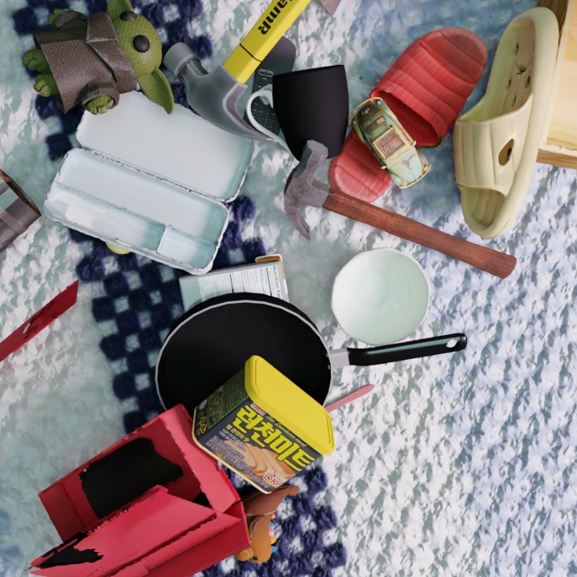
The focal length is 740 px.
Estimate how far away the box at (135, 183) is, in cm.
86.2
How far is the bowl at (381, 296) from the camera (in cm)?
87.9
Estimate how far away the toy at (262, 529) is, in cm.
91.4
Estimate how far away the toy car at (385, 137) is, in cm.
83.1
